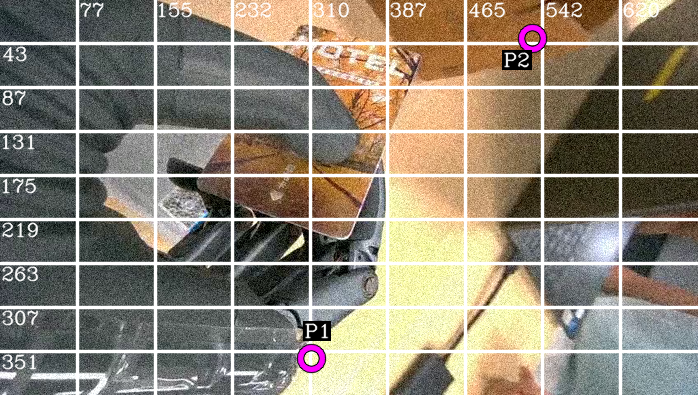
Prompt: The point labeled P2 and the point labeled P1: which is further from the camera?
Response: The point labeled P1

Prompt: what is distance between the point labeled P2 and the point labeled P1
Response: 27.2 cm

